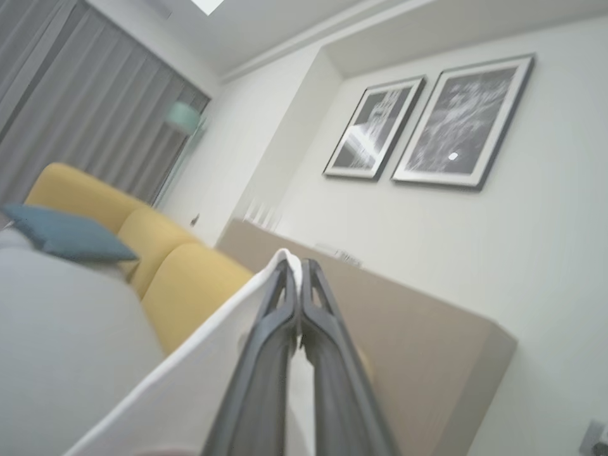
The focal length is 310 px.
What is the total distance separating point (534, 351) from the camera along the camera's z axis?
0.847 metres

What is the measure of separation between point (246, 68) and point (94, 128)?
1.647 m

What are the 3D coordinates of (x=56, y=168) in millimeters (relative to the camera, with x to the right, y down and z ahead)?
(-1879, -457, 2266)

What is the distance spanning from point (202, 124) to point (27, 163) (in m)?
1.702

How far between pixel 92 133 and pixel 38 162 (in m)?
0.566

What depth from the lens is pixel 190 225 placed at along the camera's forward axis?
2339 millimetres

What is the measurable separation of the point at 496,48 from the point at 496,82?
0.824ft

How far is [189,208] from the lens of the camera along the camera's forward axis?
8.327 feet

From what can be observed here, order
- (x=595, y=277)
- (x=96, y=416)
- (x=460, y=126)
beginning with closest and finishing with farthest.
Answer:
(x=96, y=416) → (x=595, y=277) → (x=460, y=126)

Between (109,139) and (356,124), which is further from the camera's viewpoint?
(109,139)

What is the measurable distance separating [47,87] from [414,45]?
3.192m

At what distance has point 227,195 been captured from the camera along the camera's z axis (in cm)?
211.7

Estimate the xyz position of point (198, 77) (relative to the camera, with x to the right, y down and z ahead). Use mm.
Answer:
(-1205, -1722, 3549)

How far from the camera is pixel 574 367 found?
77.5 cm

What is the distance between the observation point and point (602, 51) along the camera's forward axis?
1.104 m

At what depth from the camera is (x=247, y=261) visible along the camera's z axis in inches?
62.74

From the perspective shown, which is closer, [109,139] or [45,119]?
[45,119]

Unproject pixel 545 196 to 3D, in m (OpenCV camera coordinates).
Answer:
(0.798, -0.104, 1.022)

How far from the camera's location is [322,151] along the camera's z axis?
6.811 feet

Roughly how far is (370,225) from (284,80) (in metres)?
1.473

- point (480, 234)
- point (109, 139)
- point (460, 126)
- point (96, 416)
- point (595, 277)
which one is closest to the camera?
point (96, 416)

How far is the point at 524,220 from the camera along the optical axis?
1.032 m

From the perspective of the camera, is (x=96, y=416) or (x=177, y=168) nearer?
(x=96, y=416)
